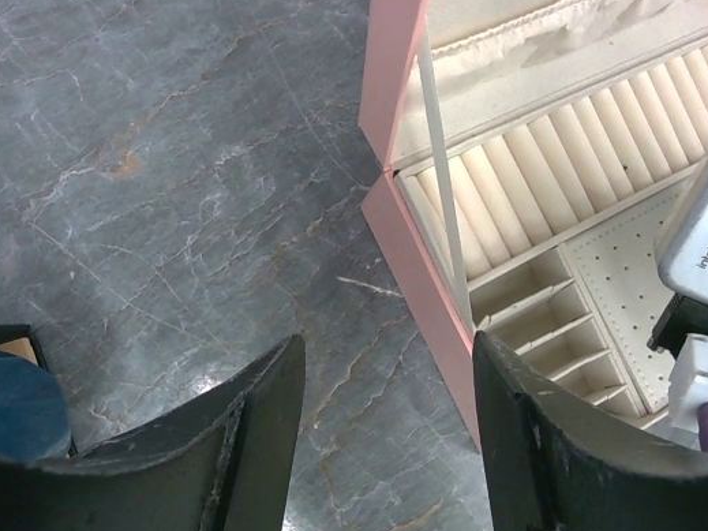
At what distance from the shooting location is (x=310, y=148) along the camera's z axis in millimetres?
329

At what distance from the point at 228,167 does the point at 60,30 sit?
0.391 ft

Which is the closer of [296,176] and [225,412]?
[225,412]

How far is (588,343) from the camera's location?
27.0 cm

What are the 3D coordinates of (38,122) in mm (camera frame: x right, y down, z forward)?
(-174, -79, 309)

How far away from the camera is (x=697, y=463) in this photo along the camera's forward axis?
0.192 ft

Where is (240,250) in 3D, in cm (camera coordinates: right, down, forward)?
(-6.5, -0.9, 31.7)

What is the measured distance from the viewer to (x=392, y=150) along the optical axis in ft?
0.785

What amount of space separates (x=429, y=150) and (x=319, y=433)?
172mm

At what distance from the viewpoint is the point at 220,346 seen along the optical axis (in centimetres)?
31.0

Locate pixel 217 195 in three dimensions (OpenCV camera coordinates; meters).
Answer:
(-0.079, -0.040, 0.318)

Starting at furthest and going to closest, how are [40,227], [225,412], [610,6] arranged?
[40,227]
[610,6]
[225,412]

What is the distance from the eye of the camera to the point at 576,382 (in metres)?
0.287

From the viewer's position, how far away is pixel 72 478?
4.3cm

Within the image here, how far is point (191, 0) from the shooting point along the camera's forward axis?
32.8cm

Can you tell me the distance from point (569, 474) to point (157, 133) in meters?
0.306

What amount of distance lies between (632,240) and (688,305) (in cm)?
14.9

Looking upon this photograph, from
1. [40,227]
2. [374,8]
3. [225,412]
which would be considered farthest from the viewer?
[40,227]

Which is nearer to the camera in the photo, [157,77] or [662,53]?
[662,53]

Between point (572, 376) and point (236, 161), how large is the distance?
0.228 meters

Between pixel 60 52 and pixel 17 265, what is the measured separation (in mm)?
122

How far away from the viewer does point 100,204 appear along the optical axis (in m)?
0.309

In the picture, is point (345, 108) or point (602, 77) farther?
point (345, 108)
